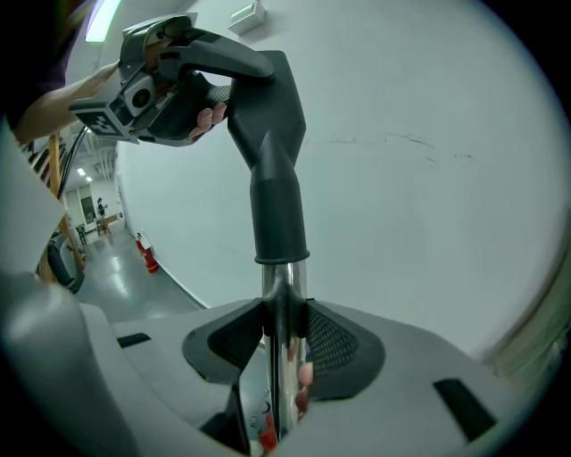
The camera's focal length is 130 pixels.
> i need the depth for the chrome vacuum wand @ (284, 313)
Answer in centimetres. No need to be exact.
~9 centimetres
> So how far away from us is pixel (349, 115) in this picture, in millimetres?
~175 millimetres
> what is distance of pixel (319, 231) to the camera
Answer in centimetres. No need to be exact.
~27 centimetres
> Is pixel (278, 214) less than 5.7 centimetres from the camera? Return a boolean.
false
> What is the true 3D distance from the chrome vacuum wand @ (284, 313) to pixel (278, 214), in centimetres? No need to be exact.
~7 centimetres
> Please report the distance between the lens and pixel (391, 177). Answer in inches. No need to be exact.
~7 inches
